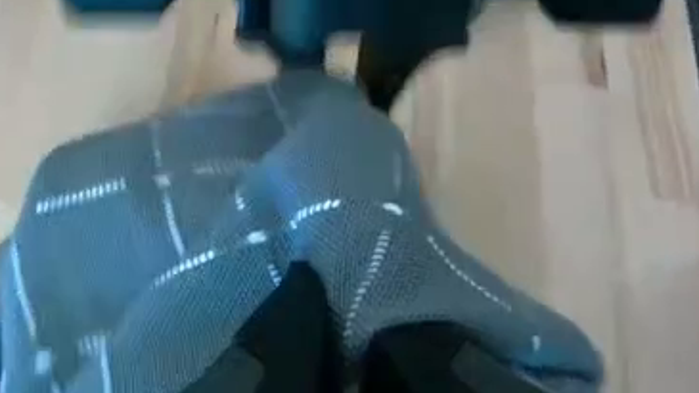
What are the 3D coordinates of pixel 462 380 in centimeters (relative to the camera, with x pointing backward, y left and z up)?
(-6.7, -1.1, -1.9)

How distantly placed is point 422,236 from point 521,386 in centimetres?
3.8

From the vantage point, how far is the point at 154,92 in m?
0.287

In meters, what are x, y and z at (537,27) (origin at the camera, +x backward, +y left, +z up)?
(-0.364, -0.105, 0.096)

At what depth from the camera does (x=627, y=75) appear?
37.2 cm

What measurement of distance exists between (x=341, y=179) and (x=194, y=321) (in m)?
0.034

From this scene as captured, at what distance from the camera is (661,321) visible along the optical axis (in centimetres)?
33.3

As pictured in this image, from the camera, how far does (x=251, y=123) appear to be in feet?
0.455

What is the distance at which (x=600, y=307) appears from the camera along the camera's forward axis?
1.065ft

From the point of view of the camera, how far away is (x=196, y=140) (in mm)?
136

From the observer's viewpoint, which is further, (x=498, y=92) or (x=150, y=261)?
(x=498, y=92)

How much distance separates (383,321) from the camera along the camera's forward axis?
8.2 centimetres

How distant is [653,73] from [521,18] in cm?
8.4

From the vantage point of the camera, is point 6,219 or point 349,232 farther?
point 6,219

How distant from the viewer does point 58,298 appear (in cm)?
11.8

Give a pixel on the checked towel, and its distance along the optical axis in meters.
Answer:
[328, 280], 0.093 meters

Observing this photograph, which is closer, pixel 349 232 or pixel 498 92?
pixel 349 232

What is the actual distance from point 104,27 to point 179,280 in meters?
0.229
